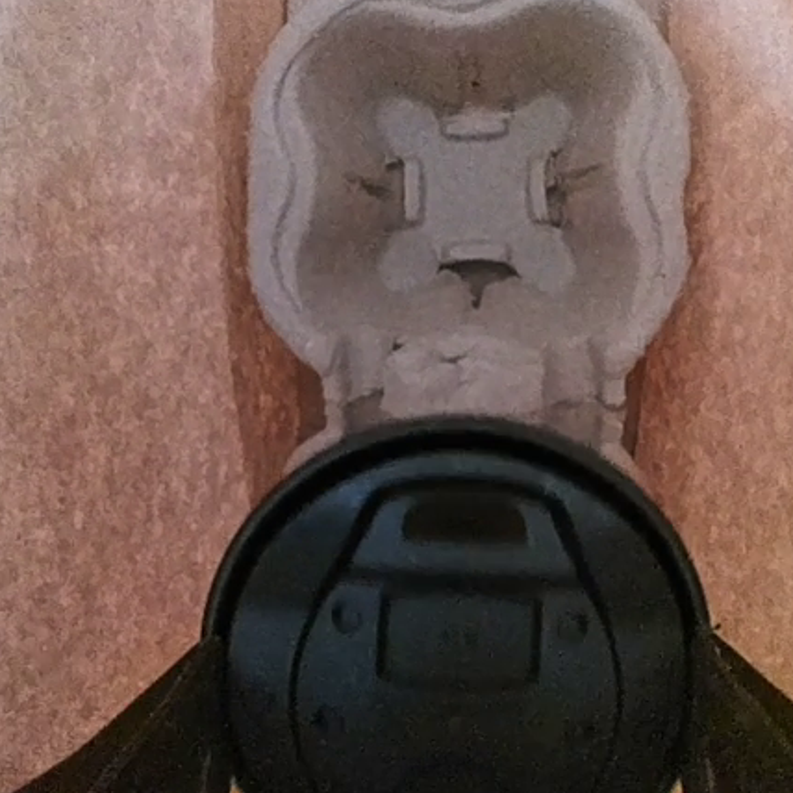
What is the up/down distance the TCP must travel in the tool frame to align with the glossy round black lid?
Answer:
1.8 centimeters up
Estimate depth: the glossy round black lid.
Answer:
Approx. 8.6 centimeters
